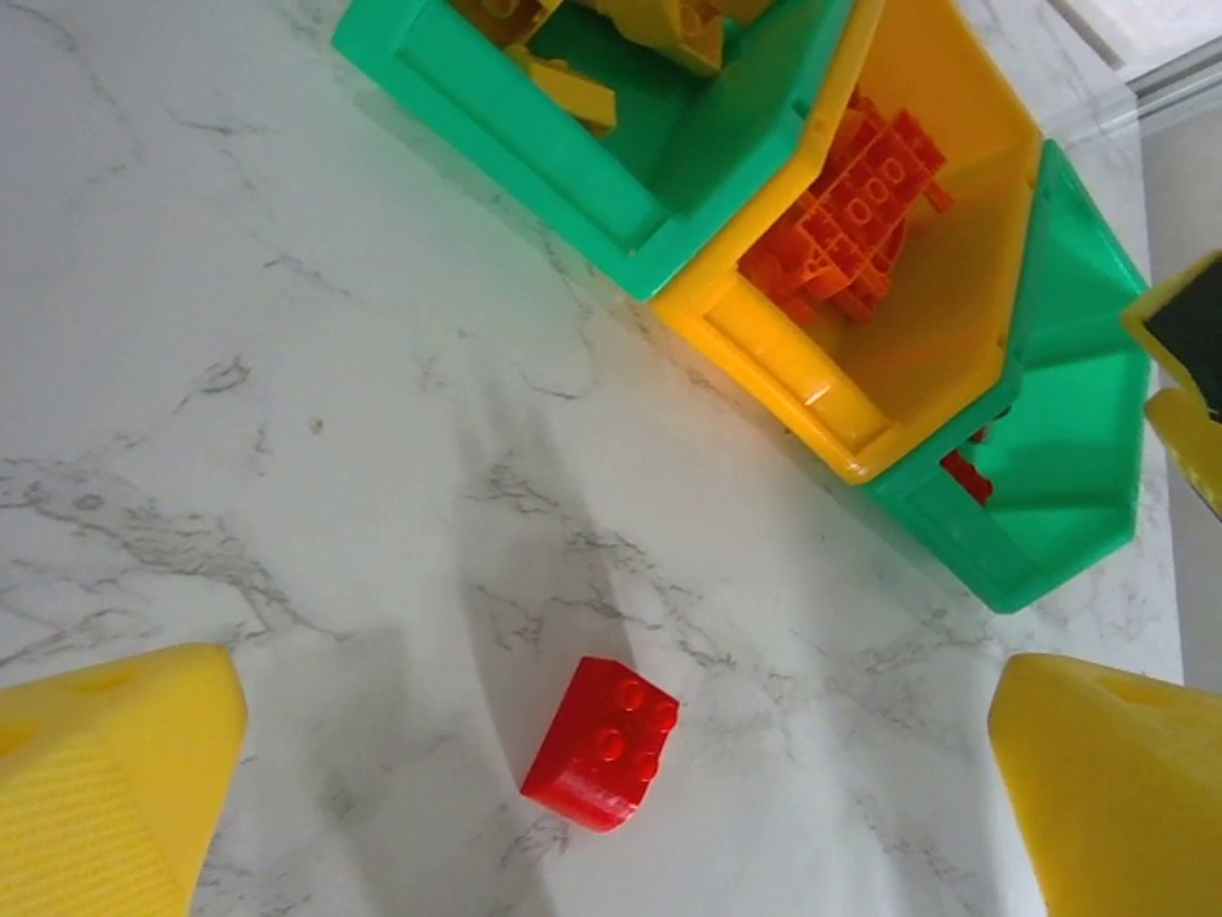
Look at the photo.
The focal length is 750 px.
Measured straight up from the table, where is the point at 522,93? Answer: 4.4cm
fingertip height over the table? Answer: 13.8cm
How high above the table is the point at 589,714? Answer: 1.7cm
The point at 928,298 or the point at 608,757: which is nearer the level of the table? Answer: The point at 608,757
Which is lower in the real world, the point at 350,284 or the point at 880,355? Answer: The point at 350,284
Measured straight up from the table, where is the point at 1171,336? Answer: 12.9cm
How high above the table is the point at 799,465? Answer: 0.0cm
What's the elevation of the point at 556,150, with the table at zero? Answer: 4.0cm
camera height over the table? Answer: 21.8cm
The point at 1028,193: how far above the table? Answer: 7.9cm
